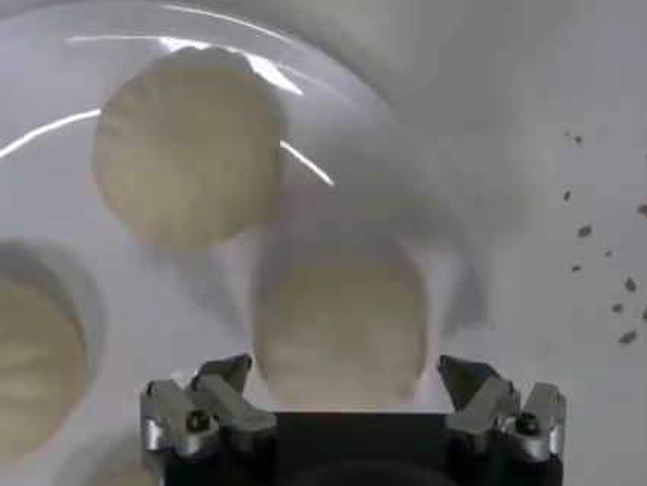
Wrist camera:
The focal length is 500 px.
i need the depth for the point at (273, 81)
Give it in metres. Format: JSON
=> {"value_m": 0.233}
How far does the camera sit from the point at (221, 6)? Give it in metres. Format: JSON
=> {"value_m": 0.239}
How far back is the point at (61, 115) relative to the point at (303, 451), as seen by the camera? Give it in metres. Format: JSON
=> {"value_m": 0.079}
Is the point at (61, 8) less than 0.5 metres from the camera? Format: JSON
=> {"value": true}
